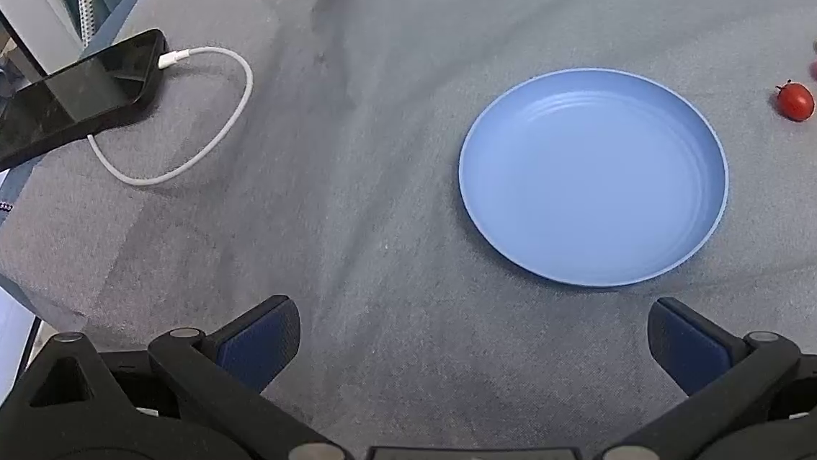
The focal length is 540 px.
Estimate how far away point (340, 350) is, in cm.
34.0
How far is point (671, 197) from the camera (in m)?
0.370
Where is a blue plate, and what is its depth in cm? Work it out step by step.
Location: (594, 179)
Edge pixels: (458, 177), (728, 177)
Size in the image = 728 - 458 = 270 px
Real size: about 19.6 cm
Depth = focal length * real size / size in the image = 540 * 19.6 / 270 = 39.2 cm
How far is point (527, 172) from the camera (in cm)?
40.1
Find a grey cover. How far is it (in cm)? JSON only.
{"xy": [349, 122], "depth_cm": 45.8}
